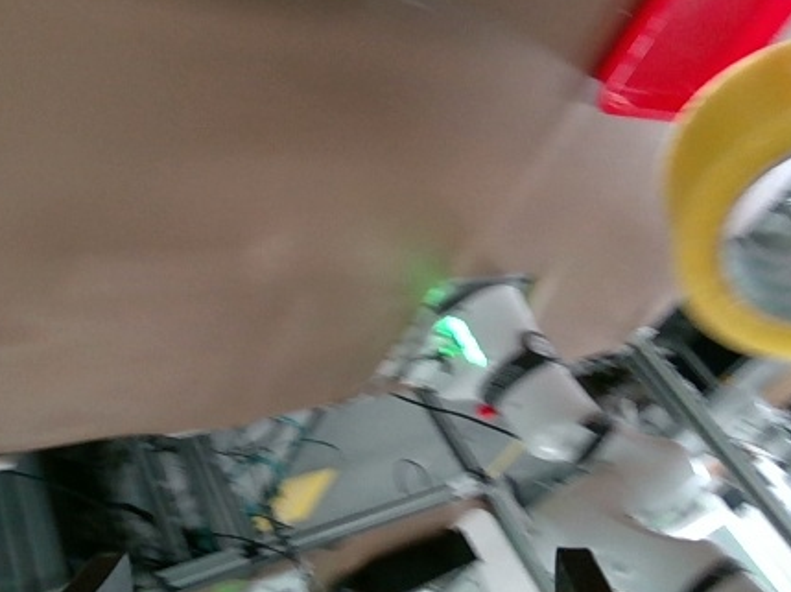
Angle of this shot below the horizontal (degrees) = 29 degrees
